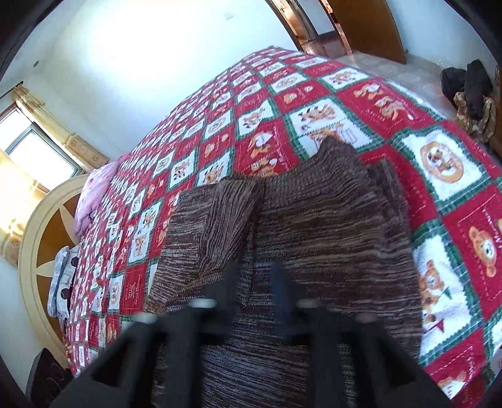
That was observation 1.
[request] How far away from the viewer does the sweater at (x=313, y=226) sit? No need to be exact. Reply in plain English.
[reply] Around 14 centimeters.
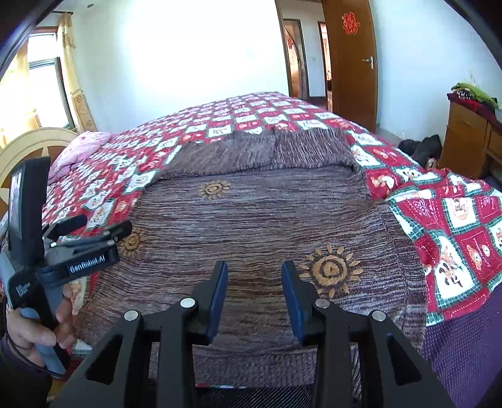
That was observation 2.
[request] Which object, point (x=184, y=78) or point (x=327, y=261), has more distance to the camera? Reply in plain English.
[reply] The farther one is point (x=184, y=78).
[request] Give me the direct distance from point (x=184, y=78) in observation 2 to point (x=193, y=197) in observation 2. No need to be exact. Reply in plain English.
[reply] It comes to 231 centimeters.
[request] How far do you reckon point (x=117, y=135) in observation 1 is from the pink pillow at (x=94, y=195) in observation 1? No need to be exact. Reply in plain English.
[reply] ~125 centimeters
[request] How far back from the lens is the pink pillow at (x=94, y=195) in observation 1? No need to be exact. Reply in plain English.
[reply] Looks like 108 centimeters.
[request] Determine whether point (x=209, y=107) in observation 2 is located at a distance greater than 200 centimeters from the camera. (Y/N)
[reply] N
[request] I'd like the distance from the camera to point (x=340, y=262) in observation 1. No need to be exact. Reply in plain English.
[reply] Point (x=340, y=262) in observation 1 sits about 12 centimeters away.
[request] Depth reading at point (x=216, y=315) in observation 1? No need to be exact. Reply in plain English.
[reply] Looks like 7 centimeters.
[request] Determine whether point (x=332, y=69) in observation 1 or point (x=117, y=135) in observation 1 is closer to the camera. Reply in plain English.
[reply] Point (x=332, y=69) in observation 1 is the nearer one.
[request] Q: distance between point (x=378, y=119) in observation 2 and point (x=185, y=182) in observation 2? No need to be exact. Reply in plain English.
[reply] Looks like 246 centimeters.
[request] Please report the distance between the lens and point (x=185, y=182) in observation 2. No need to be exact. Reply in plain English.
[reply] Roughly 36 centimeters.
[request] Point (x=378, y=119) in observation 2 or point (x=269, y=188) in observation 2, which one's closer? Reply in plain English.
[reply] I'd say point (x=269, y=188) in observation 2.
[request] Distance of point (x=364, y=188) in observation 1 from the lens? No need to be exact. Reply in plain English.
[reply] I'd estimate 13 centimeters.
